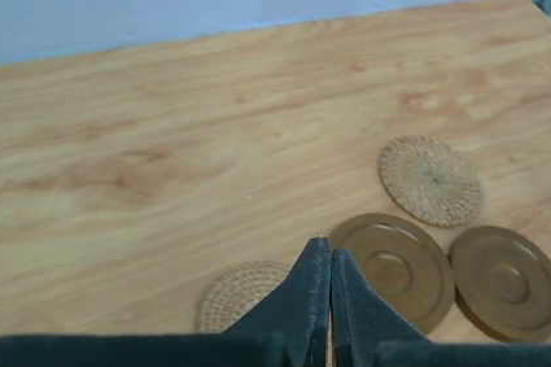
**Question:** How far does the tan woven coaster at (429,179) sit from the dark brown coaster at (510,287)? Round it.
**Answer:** My estimate is 12 centimetres.

